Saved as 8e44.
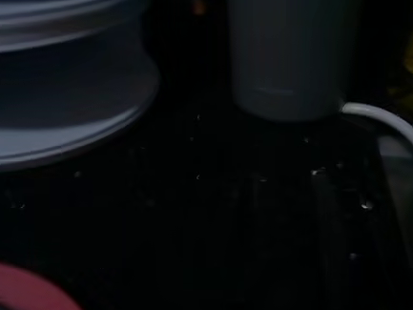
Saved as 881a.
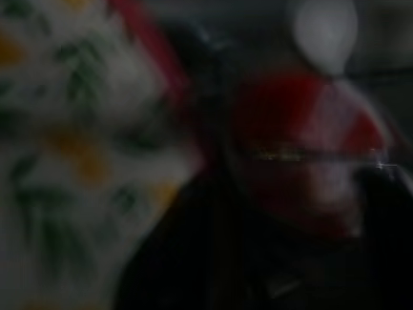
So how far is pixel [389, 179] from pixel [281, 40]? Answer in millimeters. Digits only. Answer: 262
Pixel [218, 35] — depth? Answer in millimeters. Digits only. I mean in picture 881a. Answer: 320
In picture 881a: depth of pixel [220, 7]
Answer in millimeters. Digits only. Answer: 334
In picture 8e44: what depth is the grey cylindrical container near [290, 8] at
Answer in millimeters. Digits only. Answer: 267
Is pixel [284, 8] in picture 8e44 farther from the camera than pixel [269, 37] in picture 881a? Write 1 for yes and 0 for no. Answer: 0
